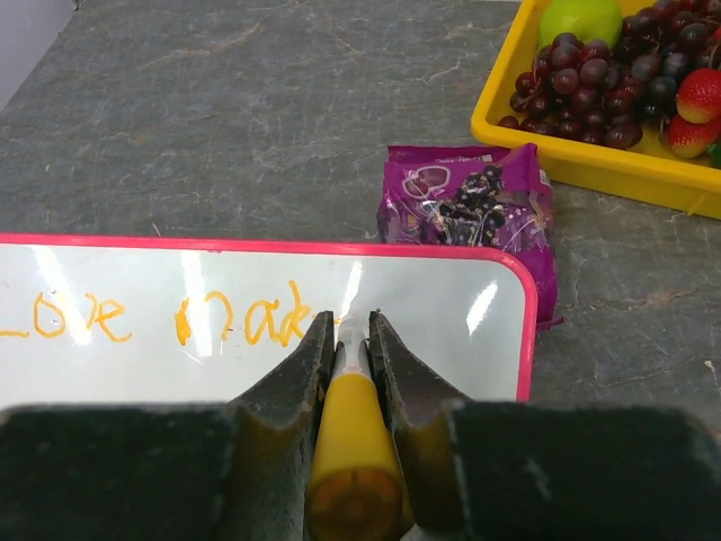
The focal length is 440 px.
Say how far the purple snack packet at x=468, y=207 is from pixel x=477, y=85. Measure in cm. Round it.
about 21 cm
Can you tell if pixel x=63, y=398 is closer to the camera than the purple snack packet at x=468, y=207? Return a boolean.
true
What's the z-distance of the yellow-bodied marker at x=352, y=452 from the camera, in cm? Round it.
about 7 cm
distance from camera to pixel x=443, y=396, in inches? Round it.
about 3 in
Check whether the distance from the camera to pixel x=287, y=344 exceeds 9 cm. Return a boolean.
true
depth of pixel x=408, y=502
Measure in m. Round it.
about 0.07 m
